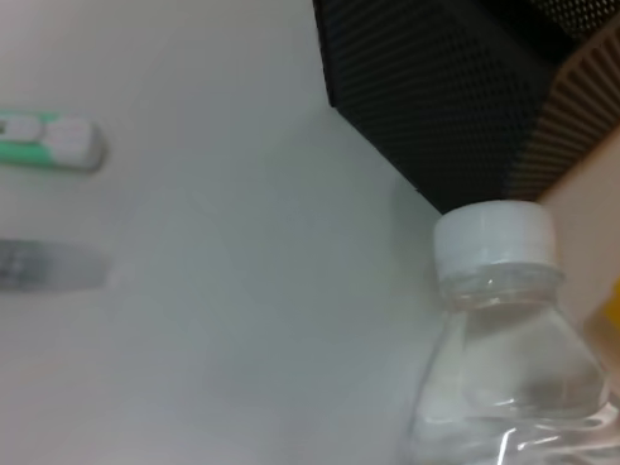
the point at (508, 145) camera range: 7 in
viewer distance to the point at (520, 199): 9 in
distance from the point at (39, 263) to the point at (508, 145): 6 in
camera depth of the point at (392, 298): 9 in
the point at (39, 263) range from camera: 10 in
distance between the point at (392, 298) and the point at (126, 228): 3 in
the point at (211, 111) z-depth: 10 in
